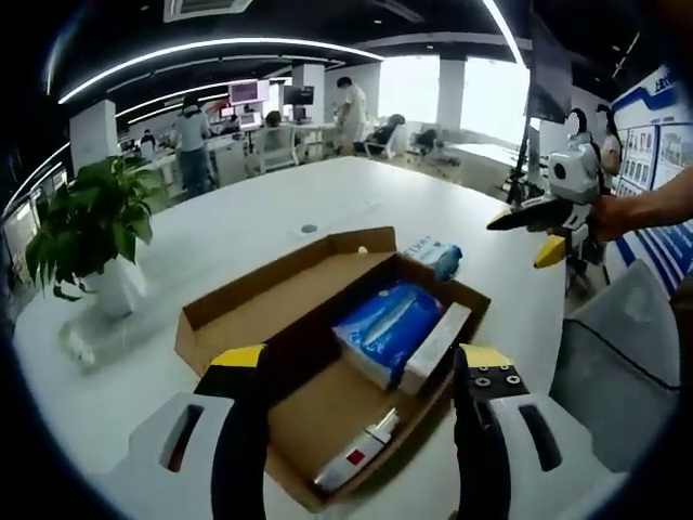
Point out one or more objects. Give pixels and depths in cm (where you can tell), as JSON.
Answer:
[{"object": "blue soft pack", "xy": [387, 323], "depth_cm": 25.8}, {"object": "long white carton", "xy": [437, 348], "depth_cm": 22.3}, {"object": "brown shoe box", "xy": [222, 325], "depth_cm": 26.1}, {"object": "potted plant", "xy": [87, 233]}, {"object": "table", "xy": [248, 222], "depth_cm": 58.0}, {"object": "grey chair", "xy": [617, 369]}]

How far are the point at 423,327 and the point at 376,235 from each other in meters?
0.160

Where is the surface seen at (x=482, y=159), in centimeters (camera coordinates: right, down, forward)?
(127.0, -92.7, 193.6)

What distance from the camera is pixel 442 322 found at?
0.253 m

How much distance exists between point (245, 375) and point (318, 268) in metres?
0.314

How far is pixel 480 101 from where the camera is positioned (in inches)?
139.27

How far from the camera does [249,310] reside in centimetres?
28.8

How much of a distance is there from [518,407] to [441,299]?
257mm

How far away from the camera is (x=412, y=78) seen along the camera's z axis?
4.216 m

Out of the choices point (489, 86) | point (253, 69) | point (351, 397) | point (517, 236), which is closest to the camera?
point (351, 397)

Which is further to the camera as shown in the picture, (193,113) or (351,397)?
(193,113)

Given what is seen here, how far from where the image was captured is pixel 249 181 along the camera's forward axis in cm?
89.2

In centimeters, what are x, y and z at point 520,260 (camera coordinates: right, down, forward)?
(40.4, 2.1, 46.2)

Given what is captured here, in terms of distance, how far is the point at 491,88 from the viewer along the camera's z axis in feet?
10.572

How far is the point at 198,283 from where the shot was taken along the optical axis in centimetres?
37.8

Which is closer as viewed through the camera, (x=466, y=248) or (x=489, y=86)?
(x=466, y=248)

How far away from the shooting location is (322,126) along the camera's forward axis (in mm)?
3569

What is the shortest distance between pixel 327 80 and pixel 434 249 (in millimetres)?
7598
